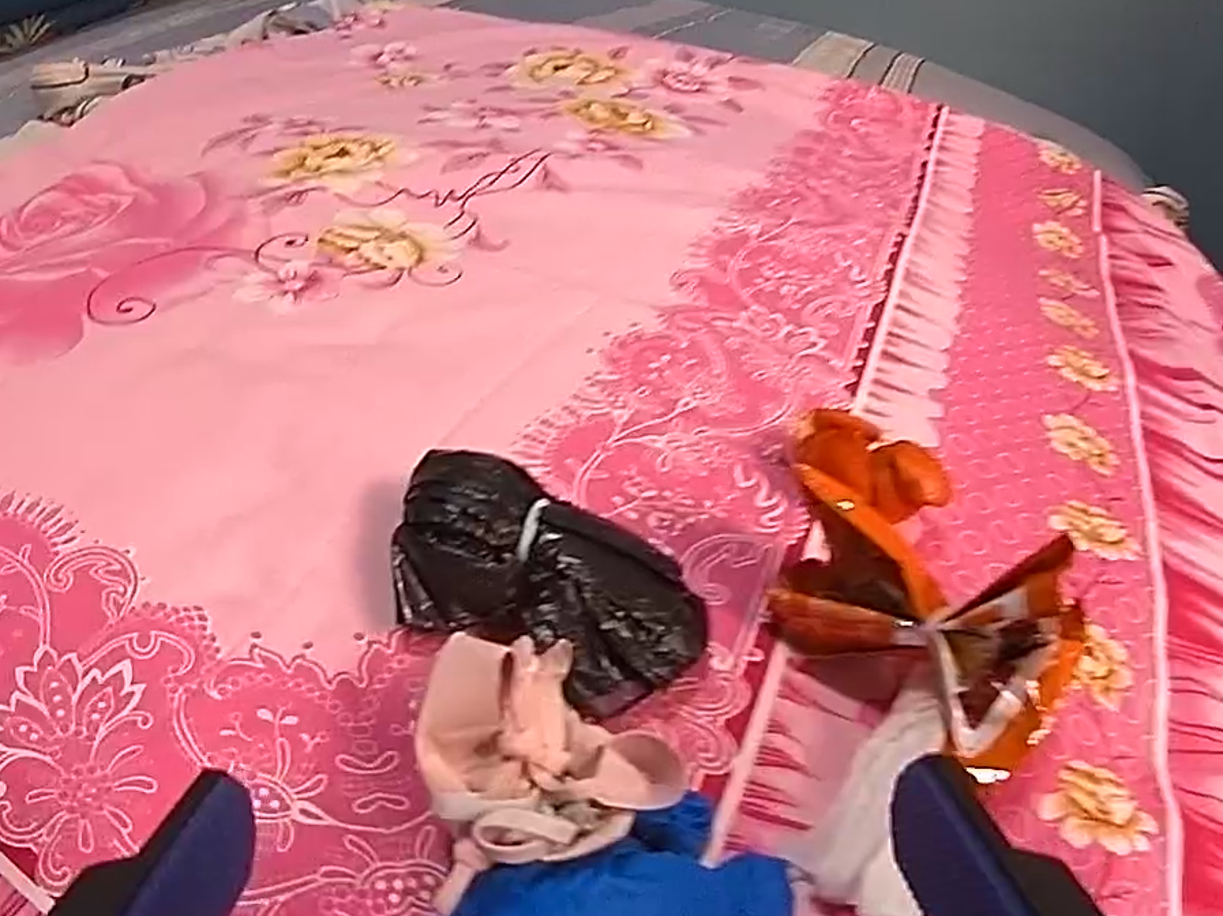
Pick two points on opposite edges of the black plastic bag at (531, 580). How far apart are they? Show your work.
Actual size ≈ 11.4 cm
Opposite edges: (402, 515), (693, 662)
Size in the image = √((693 − 402)² + (662 − 515)²) = 326 px
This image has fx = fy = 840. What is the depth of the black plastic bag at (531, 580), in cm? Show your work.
Depth = focal length × actual size ÷ size in the image = 840 × 11.4 ÷ 326 = 29.4 cm
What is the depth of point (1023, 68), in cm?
126.0
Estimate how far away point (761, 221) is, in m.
0.57
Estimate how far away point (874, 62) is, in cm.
121.6
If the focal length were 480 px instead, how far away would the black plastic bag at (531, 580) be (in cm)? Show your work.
Depth = focal length × actual size ÷ size in the image = 480 × 11.4 ÷ 326 = 16.8 cm
